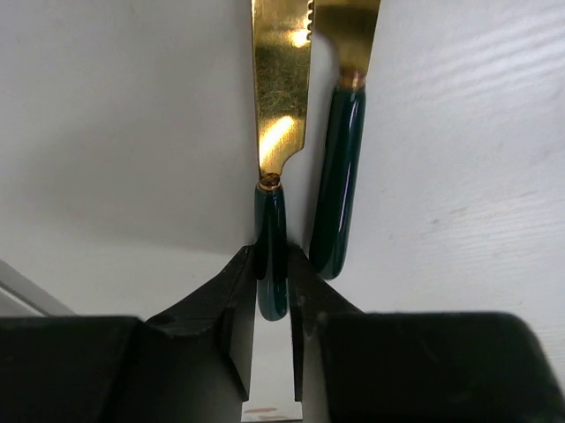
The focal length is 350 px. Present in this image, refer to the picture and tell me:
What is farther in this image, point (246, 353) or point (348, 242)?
point (348, 242)

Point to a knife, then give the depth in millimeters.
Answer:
[281,132], 104 millimeters

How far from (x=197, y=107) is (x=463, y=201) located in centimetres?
9.6

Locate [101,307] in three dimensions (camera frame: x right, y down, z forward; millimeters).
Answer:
(-104, 51, 193)

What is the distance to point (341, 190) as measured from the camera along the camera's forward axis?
11.4cm

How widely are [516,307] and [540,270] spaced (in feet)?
0.092

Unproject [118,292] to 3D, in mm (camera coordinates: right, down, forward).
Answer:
(-87, 40, 180)

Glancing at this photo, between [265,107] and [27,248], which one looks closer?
[265,107]

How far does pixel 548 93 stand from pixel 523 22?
0.023m

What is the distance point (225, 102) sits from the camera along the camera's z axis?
104 mm

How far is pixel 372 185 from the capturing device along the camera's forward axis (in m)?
0.121

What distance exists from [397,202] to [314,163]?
3.5 centimetres

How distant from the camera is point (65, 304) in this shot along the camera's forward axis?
0.194 metres

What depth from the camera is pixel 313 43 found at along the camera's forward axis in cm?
8.9

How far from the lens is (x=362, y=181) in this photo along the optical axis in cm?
12.0

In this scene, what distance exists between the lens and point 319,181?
12.1cm

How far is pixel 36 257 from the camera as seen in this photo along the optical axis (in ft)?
0.542
